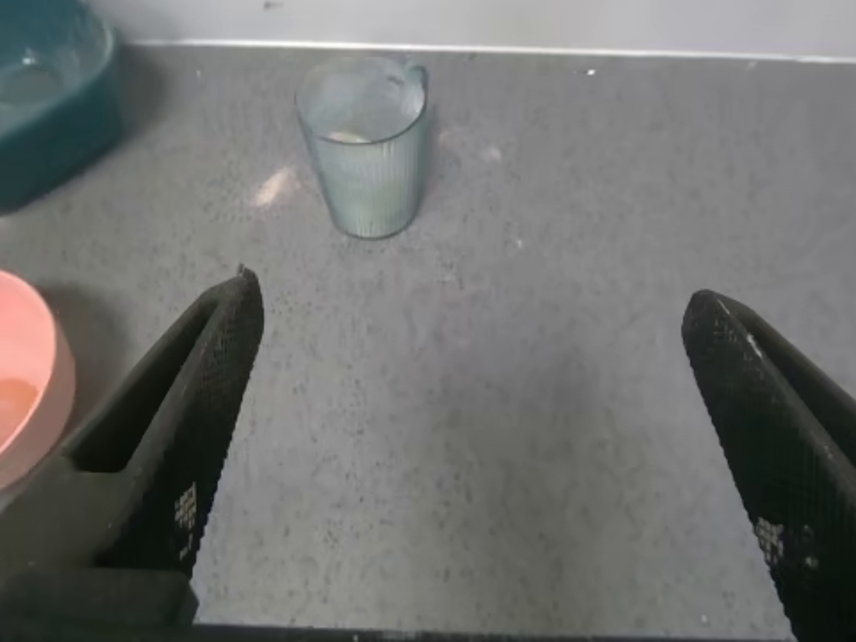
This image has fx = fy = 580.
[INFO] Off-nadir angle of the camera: 28 degrees
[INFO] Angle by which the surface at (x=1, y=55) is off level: 66 degrees
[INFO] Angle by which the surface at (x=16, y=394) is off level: 9 degrees
